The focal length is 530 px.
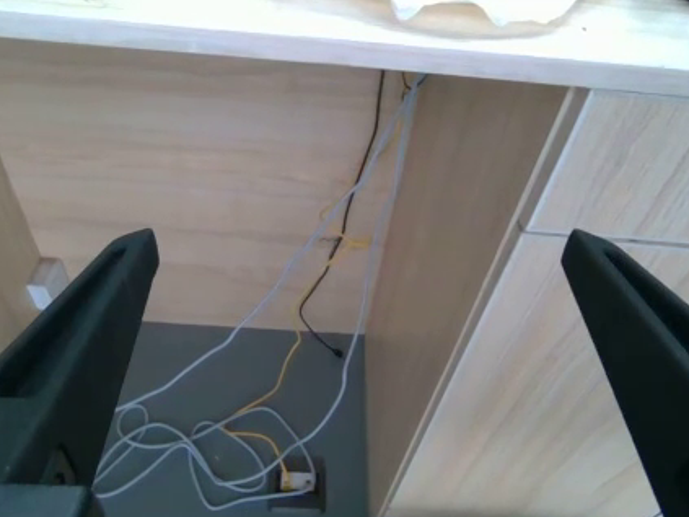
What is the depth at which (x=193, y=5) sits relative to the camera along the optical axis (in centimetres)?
34.5

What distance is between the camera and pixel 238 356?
4.322 feet

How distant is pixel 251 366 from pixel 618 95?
1.098 metres

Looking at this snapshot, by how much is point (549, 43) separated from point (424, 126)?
1.545ft

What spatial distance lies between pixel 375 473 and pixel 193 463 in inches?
15.38

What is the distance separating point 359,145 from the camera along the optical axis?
3.240 ft

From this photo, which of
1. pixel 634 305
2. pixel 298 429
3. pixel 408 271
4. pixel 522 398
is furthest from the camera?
pixel 298 429

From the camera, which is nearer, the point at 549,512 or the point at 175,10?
the point at 175,10

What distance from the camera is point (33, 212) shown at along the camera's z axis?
3.647 ft

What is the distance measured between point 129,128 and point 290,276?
1.536ft

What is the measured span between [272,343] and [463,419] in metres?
0.761

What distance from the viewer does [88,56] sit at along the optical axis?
2.870ft

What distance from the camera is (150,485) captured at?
111.1 centimetres

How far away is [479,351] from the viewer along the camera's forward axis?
1.794 feet

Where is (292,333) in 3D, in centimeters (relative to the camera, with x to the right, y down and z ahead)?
(-13.0, 18.9, 136.7)

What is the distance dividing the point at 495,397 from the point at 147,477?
82.7 centimetres

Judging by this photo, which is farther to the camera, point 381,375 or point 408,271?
point 381,375

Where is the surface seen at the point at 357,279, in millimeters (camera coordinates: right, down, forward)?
(30, 49, 1234)

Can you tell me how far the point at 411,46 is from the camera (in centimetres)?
32.4

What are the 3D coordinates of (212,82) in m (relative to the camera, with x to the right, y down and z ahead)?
(-0.219, -0.292, 0.905)

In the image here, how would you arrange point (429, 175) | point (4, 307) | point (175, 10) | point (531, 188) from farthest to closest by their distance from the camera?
point (4, 307) > point (429, 175) > point (531, 188) > point (175, 10)

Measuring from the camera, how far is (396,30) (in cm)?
33.5

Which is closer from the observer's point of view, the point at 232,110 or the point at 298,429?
the point at 232,110
